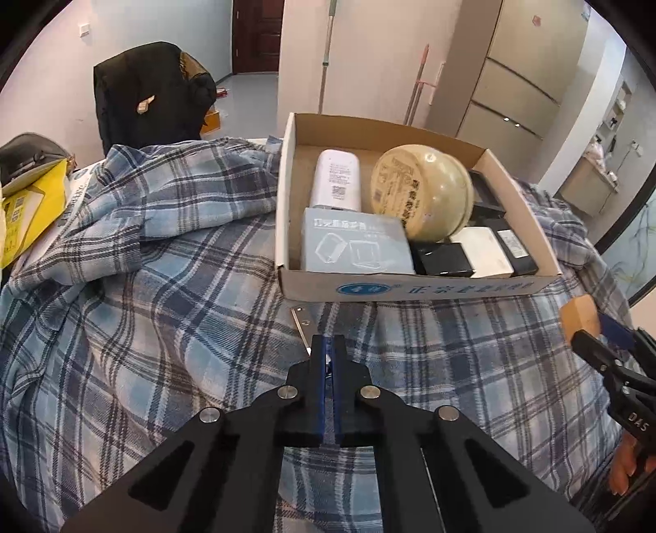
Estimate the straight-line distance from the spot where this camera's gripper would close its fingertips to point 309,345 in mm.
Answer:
15

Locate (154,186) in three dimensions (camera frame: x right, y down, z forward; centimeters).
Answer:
(-14.9, -7.8, 17.0)

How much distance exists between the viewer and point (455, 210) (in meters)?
0.145

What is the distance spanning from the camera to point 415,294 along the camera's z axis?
0.503 feet

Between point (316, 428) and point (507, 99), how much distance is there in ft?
4.509

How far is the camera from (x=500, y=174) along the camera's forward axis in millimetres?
222

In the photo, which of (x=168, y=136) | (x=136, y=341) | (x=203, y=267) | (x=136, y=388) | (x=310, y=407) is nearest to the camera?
(x=310, y=407)

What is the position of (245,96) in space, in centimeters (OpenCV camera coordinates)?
(-91.5, -200.1, 217.2)

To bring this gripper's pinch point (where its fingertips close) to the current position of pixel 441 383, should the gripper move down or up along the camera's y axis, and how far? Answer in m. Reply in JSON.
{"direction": "down", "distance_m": 0.032}

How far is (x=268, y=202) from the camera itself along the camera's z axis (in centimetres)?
19.6

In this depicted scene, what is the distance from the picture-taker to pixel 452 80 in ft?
2.997

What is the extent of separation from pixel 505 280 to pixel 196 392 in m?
0.208

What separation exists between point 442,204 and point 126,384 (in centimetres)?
21.8

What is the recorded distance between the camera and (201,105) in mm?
899

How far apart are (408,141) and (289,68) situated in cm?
136.8

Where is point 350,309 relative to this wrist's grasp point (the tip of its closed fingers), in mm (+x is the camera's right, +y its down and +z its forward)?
(14, -14, 26)

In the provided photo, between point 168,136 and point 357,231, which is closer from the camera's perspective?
point 357,231

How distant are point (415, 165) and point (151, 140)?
51.75 inches

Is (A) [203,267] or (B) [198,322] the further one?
(A) [203,267]

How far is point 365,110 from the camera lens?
1.284 metres

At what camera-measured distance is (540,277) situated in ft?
0.492

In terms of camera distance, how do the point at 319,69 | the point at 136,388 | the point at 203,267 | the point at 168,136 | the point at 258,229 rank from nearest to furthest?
the point at 136,388
the point at 203,267
the point at 258,229
the point at 168,136
the point at 319,69

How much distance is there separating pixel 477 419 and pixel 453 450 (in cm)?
11.5

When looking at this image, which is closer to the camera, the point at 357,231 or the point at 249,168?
the point at 357,231

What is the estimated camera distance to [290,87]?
1.172 m

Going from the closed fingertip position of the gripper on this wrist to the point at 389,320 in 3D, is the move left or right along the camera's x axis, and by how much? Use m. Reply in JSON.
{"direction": "right", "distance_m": 0.040}

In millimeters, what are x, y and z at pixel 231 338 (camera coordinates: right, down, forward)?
(-57, 36, 138)
